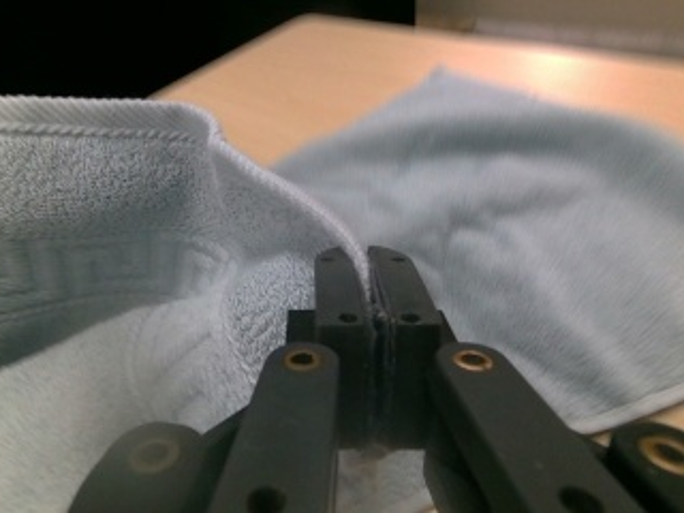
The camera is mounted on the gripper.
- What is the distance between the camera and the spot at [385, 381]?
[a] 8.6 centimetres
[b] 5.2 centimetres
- a
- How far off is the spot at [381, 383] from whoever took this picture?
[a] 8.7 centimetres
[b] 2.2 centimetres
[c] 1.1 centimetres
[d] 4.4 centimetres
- a
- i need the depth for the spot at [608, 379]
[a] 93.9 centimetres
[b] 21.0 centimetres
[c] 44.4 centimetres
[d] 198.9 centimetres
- b
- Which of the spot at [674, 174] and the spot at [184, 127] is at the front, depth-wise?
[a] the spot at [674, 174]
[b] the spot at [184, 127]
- b
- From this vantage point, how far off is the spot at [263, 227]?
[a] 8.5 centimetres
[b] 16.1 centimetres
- b
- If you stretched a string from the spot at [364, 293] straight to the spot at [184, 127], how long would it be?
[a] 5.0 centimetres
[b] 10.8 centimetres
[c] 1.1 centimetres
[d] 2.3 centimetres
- b
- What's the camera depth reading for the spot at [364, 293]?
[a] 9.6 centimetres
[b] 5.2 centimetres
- a
